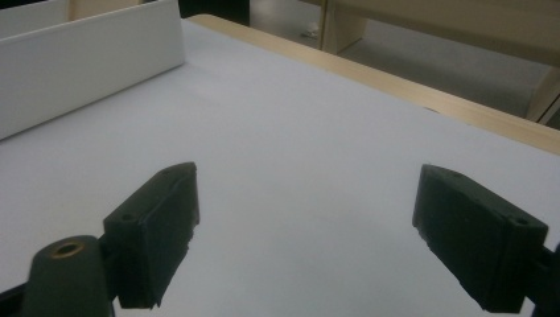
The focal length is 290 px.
Between the white table sheet at [297, 132] and the spot at pixel [119, 118], what's the distance in centimetres? Use a full sentence. -> Measured point to point, the white table sheet at [297, 132] and the spot at pixel [119, 118] are 21.1 cm apart.
How far back from the lens is the spot at pixel [95, 140] in centimetres? Use a full sentence. -> Along the camera's viewing axis, the spot at pixel [95, 140] is 30.8 cm out.
Find the distance between the white table sheet at [297, 132] and the camera. (in centimetres) Use a full sentence. -> The camera sees the white table sheet at [297, 132] at a depth of 32.4 cm.
camera to the spot at pixel [136, 134] distance pls
(in centimetres) Use a full sentence. -> From where the picture was taken, the spot at pixel [136, 134] is about 31.7 cm away.
Which is nearest the camera out of the spot at pixel [470, 138] and the spot at pixel [536, 271]? Use a full sentence. -> Comparing the spot at pixel [470, 138] with the spot at pixel [536, 271], the nearer to the camera is the spot at pixel [536, 271].
the camera and the spot at pixel [321, 250] less than 50 cm apart? -> yes
